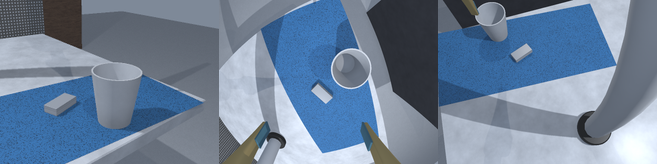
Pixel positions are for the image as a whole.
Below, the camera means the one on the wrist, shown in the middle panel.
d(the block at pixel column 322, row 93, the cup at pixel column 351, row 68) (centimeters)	11.2
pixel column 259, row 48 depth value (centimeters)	30.3
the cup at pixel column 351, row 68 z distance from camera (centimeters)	32.1
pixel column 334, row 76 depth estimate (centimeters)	24.2
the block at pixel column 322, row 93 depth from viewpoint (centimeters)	33.1
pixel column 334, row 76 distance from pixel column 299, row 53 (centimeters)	14.0
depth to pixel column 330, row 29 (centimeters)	29.2
